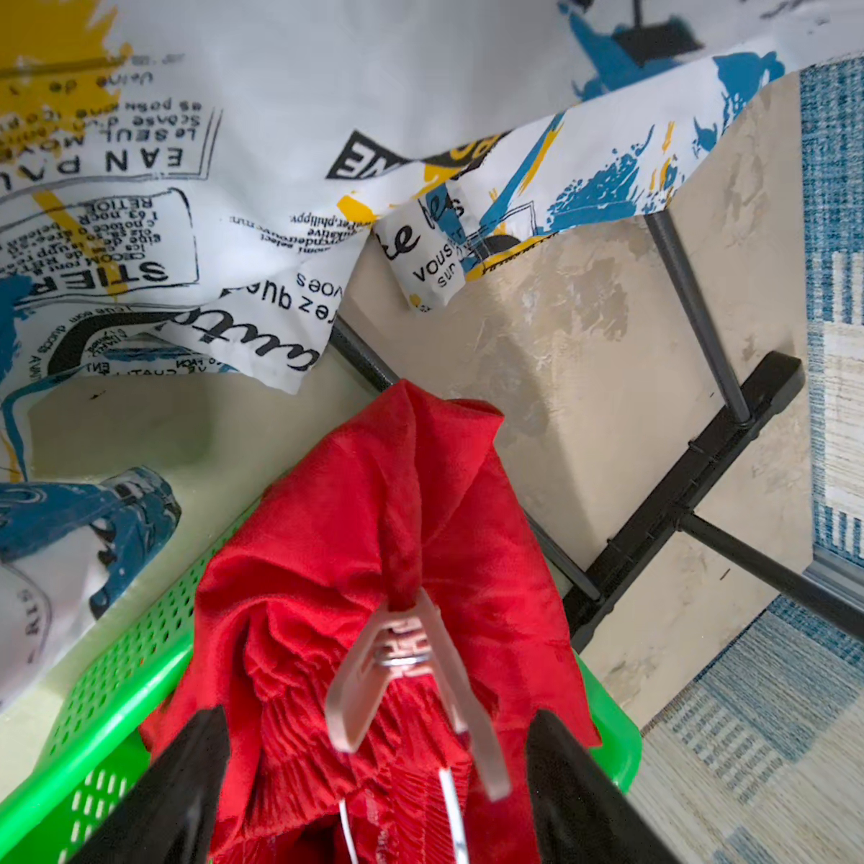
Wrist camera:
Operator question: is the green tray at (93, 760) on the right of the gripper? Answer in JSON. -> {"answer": false}
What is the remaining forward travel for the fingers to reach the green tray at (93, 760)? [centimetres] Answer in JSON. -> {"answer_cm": 3.6}
